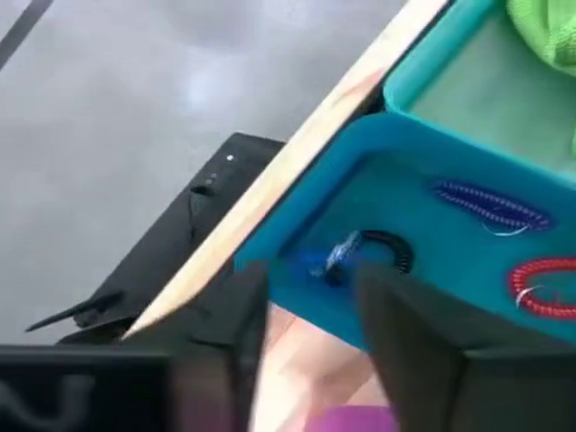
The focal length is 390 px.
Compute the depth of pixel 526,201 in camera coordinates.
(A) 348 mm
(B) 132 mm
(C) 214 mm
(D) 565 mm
C
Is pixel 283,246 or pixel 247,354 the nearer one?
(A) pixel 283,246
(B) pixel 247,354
B
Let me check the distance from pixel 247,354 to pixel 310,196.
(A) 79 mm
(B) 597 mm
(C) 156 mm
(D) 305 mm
C
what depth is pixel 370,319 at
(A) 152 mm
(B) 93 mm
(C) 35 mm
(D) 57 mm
B
